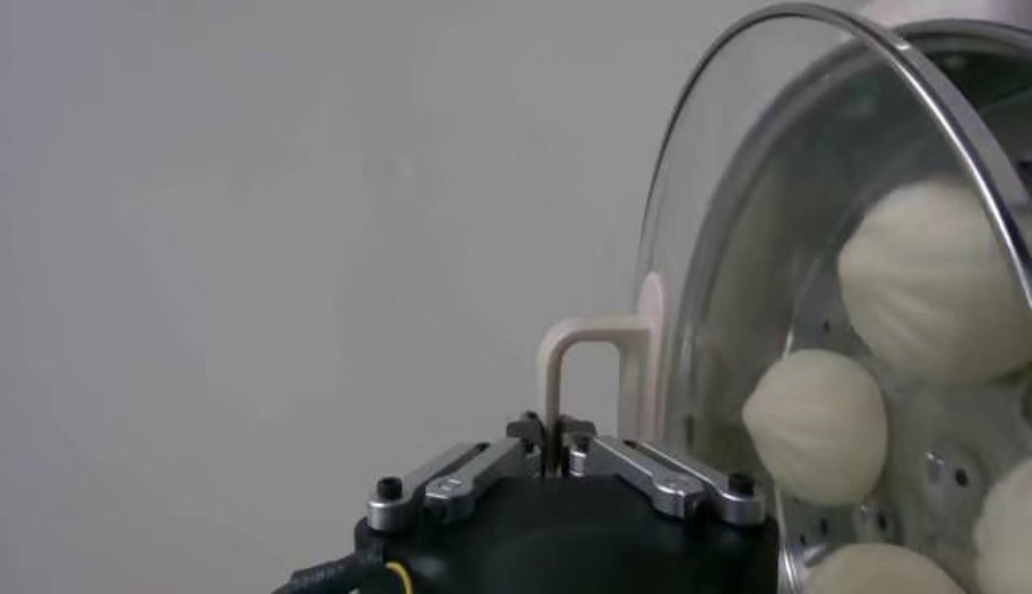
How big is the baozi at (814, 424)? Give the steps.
Real size: about 7.5 cm
Opposite edges: (814, 351), (814, 502)
Apparent size = 502 - 351 = 151 px
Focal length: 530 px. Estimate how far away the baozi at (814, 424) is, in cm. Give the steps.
Depth = focal length * real size / apparent size = 530 * 7.5 / 151 = 26.3 cm
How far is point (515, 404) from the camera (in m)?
0.531
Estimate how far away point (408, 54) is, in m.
0.507
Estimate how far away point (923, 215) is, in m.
0.184
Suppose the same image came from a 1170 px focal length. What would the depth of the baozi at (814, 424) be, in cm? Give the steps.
Depth = focal length * real size / apparent size = 1170 * 7.5 / 151 = 58.1 cm
